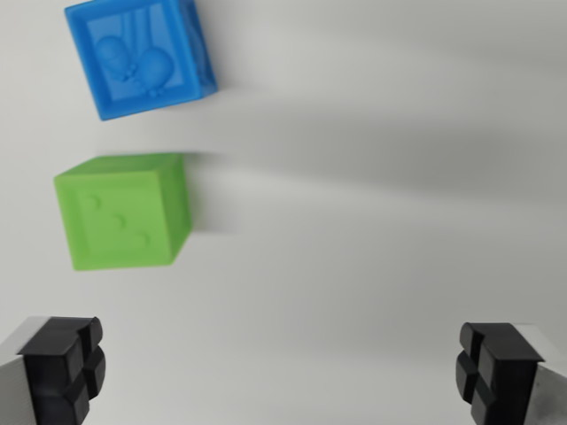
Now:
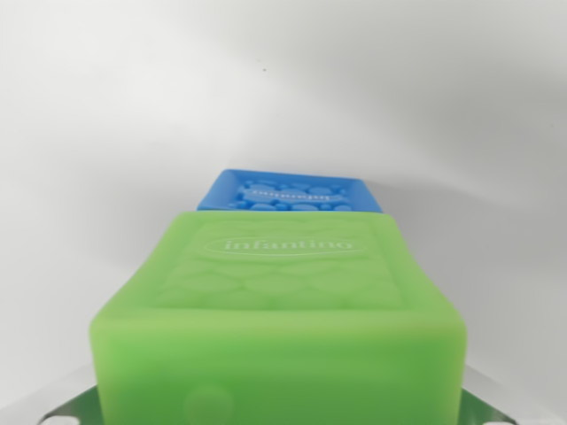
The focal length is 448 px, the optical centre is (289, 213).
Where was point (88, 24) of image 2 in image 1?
out of view
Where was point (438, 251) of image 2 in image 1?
[262, 29]
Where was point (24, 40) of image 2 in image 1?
out of view
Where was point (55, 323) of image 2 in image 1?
[40, 163]
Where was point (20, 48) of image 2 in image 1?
out of view
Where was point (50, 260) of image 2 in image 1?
[22, 118]
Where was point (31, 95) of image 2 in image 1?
out of view
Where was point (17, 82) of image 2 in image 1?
out of view
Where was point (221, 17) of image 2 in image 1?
out of view
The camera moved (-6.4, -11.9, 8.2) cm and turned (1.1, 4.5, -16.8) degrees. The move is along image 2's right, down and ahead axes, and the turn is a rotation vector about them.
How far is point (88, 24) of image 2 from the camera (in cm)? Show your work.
Same point in image 1: out of view, so can't triangulate
Depth ~ 15.5 cm
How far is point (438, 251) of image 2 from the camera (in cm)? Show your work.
Same point in image 1: (262, 29)
Lens distortion: small
With the camera's turn undone = (262, 29) rotated by (-1.1, -4.5, 16.8) degrees = (280, 33)
Parallax in y = 33 - 251 = -218 px
Pixels from centre = 33 - 213 = -180 px
Depth = (focal length * move down - pixels from centre * move ahead) / parallax = (448 * (-11.9) - (-180) * 8.2) / (-218) = (-5331.2 - (-1476)) / (-218) = -3855.2 / (-218) = 17.7 cm
